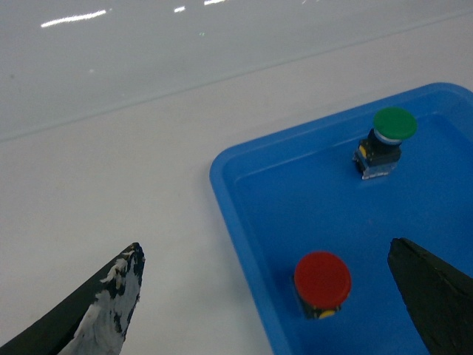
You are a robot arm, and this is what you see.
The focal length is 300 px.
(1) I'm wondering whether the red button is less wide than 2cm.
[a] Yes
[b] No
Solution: [b]
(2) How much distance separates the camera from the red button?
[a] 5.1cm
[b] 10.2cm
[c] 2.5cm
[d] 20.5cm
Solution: [d]
